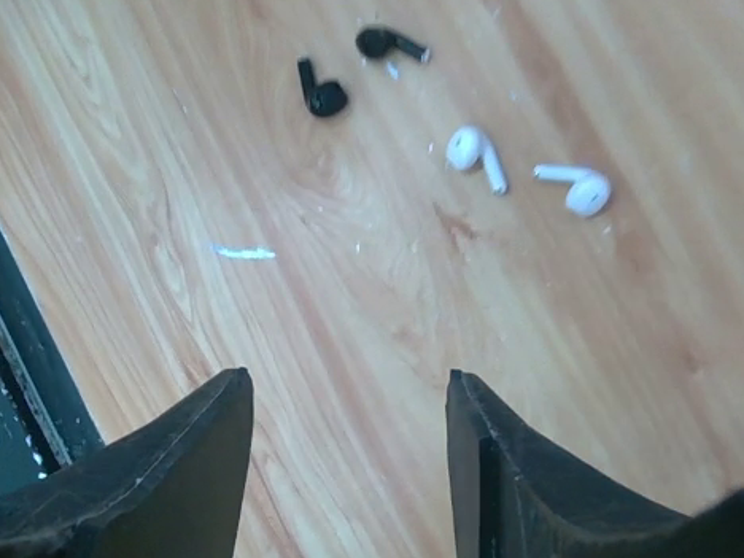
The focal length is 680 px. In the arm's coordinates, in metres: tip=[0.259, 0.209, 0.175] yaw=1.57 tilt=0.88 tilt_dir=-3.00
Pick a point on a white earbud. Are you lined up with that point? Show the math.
White earbud: at (471, 150)
Going straight down, the gripper lands at: (420, 344)
Offset right in the image ≈ 0.024 m
Offset up in the image ≈ 0.082 m
Image right, in the arm's axes = (cos(yaw), sin(yaw)) = (cos(1.57), sin(1.57)) = (0.001, 1.000)
Image up, in the arm's axes = (-sin(yaw), cos(yaw)) = (-1.000, 0.001)
Move = offset right × image right + offset up × image up = 0.024 × (0.001, 1.000) + 0.082 × (-1.000, 0.001) = (-0.082, 0.024) m
New position = tip + move = (0.259, 0.209) + (-0.082, 0.024) = (0.177, 0.233) m
Length of the move = √((-0.082)² + 0.024²) = 0.085 m
Lined up (within 0.02 m)? 0.085 ≥ 0.02, so no
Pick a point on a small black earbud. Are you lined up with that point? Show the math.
Small black earbud: at (326, 96)
Going straight down, the gripper lands at: (420, 344)
Offset right in the image ≈ -0.039 m
Offset up in the image ≈ 0.110 m
Image right, in the arm's axes = (cos(yaw), sin(yaw)) = (cos(1.57), sin(1.57)) = (0.001, 1.000)
Image up, in the arm's axes = (-sin(yaw), cos(yaw)) = (-1.000, 0.001)
Move = offset right × image right + offset up × image up = -0.039 × (0.001, 1.000) + 0.110 × (-1.000, 0.001) = (-0.110, -0.039) m
New position = tip + move = (0.259, 0.209) + (-0.110, -0.039) = (0.149, 0.170) m
Length of the move = √((-0.110)² + (-0.039)²) = 0.117 m
Lined up (within 0.02 m)? 0.117 ≥ 0.02, so no
